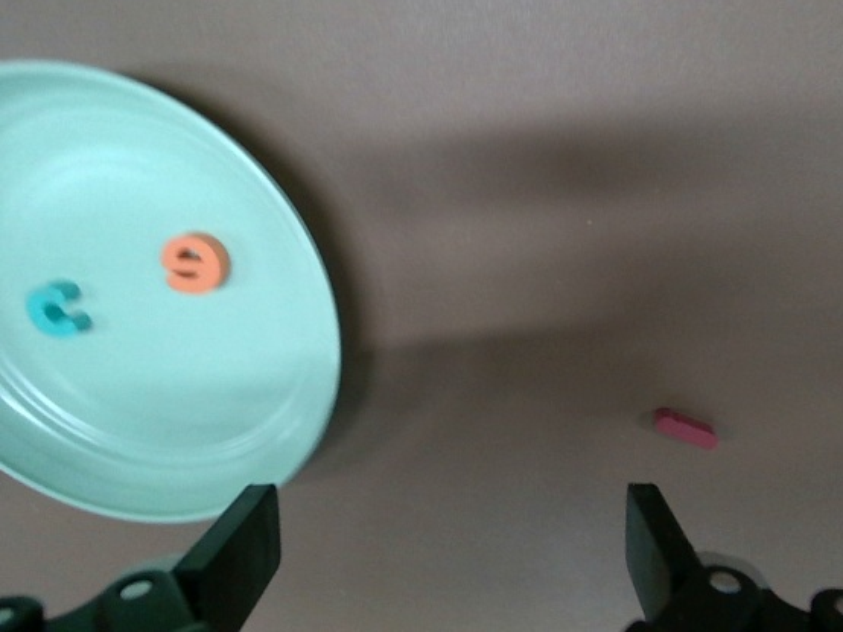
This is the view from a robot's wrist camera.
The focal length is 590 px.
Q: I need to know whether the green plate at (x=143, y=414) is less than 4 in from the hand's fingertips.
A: no
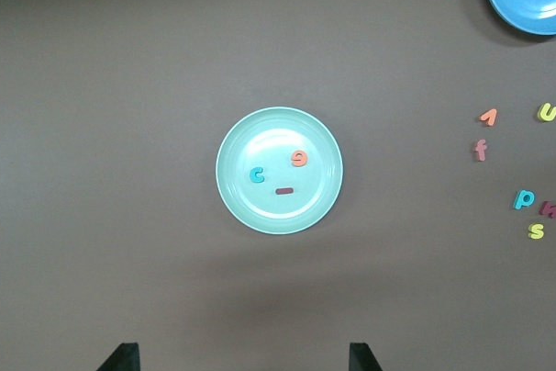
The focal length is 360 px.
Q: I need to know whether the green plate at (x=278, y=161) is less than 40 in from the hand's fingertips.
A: yes
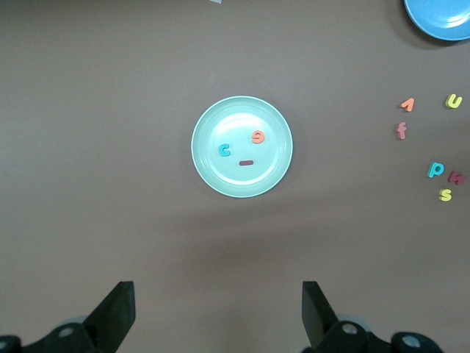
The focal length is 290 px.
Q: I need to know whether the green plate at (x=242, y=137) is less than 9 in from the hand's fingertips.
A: no
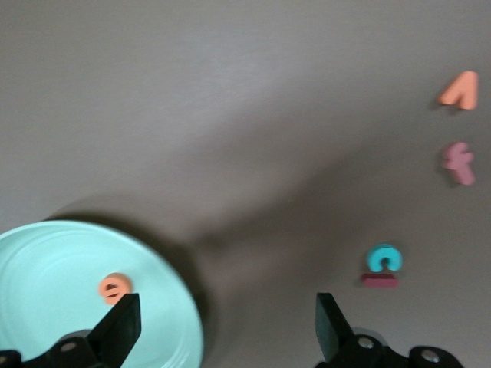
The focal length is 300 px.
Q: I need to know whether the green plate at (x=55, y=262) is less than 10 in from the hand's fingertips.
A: yes
